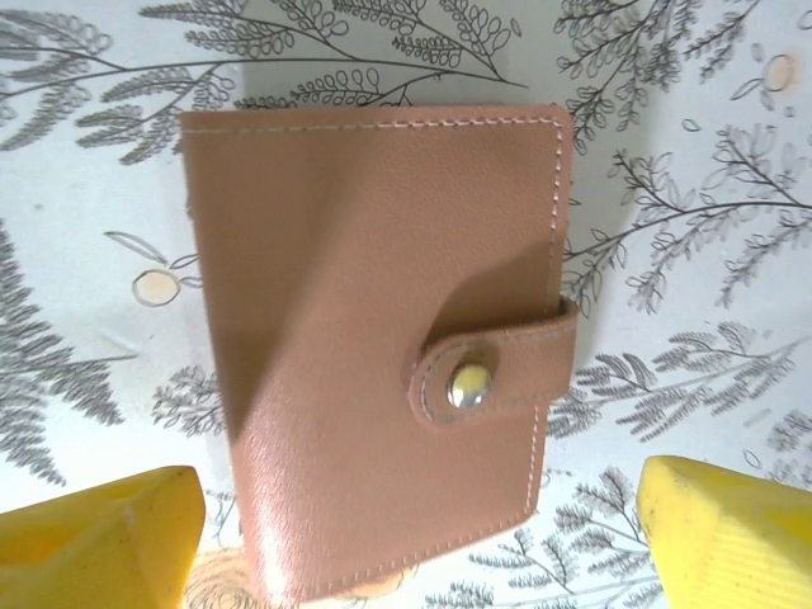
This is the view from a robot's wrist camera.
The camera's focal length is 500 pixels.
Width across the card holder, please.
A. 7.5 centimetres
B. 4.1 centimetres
A. 7.5 centimetres

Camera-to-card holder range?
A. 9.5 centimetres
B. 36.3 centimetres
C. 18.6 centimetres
A. 9.5 centimetres

